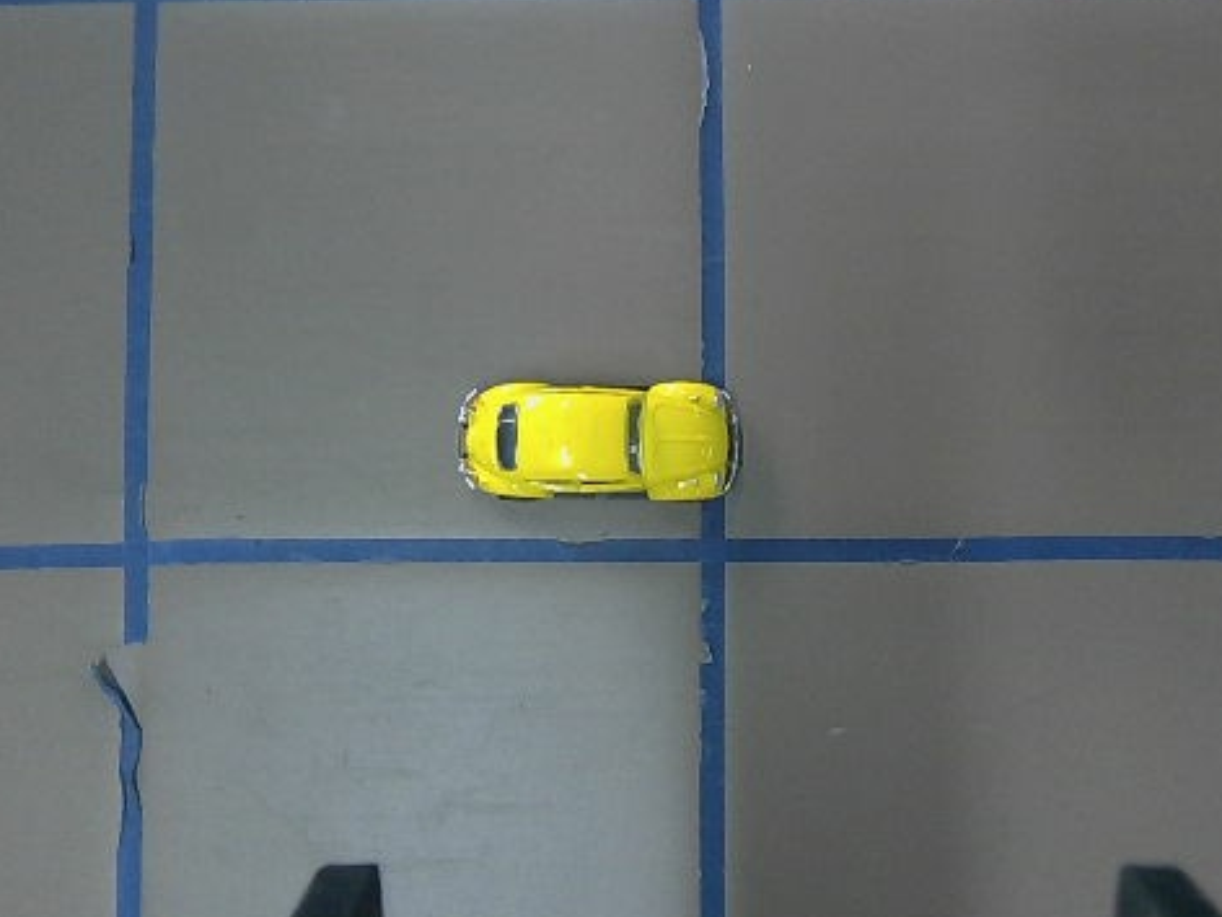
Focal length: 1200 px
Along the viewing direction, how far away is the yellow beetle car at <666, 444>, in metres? Looks like 0.463 metres.
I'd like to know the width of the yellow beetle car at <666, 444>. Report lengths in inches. Close to 1.6 inches.
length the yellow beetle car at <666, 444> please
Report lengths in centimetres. around 11.2 centimetres
